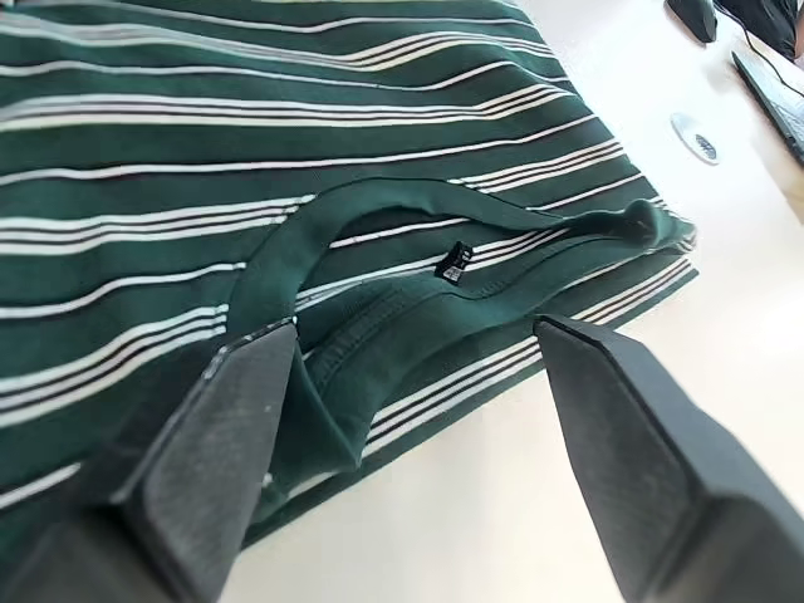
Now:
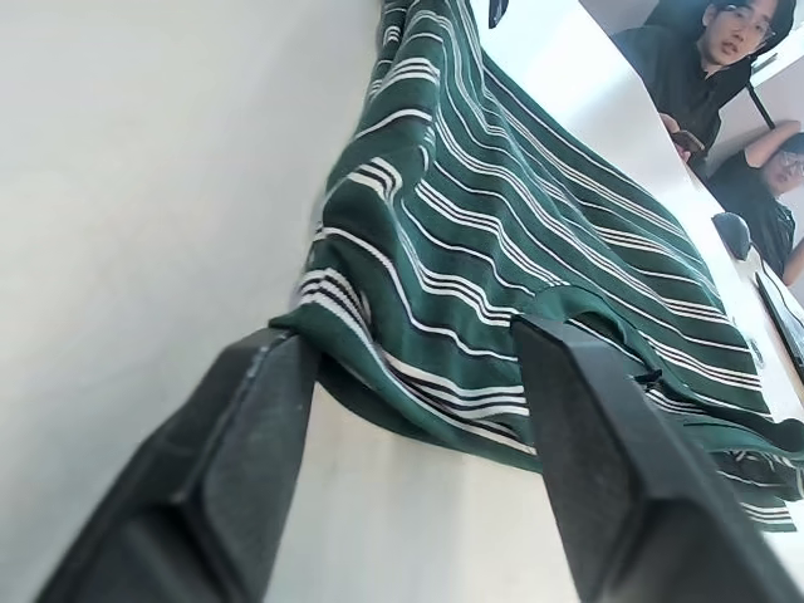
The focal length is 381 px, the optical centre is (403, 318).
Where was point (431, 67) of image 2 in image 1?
out of view
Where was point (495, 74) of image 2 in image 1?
out of view
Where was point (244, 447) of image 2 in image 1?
on the gripper
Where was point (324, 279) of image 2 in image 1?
out of view
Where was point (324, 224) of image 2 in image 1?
out of view
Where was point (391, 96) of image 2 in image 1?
out of view
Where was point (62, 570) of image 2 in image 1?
on the gripper
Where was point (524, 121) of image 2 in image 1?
out of view
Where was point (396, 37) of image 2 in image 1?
out of view
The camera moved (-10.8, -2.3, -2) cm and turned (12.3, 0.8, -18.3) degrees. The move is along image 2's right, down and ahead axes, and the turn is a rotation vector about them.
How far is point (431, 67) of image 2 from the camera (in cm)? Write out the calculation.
In image 1: out of view, so can't triangulate
Depth ≈ 18.0 cm
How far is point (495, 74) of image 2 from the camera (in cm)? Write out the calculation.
In image 1: out of view, so can't triangulate
Depth ≈ 28.1 cm
